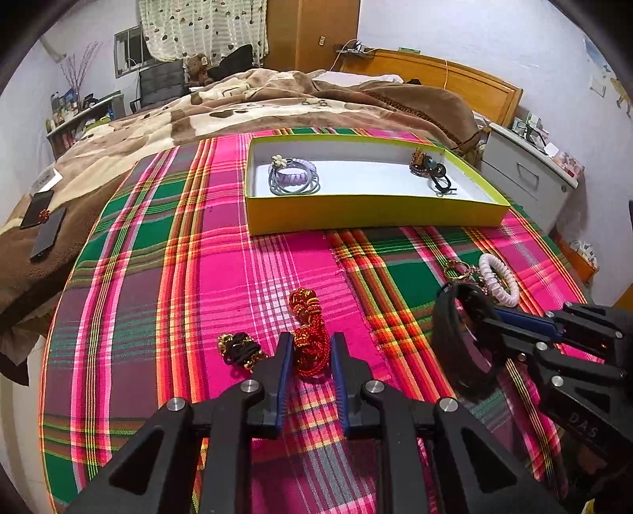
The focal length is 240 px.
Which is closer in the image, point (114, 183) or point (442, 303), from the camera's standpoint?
point (442, 303)

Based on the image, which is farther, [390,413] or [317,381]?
[317,381]

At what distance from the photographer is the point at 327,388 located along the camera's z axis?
4.50 inches

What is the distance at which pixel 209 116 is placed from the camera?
60.3 cm

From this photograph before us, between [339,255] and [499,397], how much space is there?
152mm

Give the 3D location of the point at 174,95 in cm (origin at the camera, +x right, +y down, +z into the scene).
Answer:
(-124.5, -162.1, 144.1)

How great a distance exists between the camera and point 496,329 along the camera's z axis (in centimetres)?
11.0

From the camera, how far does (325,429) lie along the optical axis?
0.100 meters

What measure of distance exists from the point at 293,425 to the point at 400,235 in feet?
0.539

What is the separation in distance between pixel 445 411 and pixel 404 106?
105.0 cm

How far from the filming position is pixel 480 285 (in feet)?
0.519

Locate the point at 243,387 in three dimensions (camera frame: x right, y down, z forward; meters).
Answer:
(-0.024, 0.038, 0.076)

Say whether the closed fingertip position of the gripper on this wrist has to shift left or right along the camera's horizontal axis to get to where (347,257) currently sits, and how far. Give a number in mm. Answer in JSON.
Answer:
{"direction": "right", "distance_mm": 25}

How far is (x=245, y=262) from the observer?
16.4cm

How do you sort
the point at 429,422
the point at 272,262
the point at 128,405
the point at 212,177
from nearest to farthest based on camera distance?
the point at 429,422 → the point at 128,405 → the point at 272,262 → the point at 212,177

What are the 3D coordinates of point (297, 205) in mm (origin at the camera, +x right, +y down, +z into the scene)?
(-11, -50, 167)

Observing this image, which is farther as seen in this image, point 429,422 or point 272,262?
point 272,262

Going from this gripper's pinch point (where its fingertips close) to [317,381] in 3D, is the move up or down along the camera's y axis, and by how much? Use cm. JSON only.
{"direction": "down", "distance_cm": 1.9}

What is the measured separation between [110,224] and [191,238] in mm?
119

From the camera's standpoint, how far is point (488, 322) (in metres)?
0.117

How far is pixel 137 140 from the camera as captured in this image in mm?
493

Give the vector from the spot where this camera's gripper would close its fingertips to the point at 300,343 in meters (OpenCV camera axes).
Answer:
(-0.006, -0.001, -0.011)

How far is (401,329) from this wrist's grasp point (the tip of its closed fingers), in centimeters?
5.4

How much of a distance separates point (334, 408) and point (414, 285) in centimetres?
10.0

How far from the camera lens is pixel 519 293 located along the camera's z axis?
0.162 m

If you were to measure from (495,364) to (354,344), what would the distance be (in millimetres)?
90

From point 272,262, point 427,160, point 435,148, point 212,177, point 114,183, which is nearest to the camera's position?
point 272,262
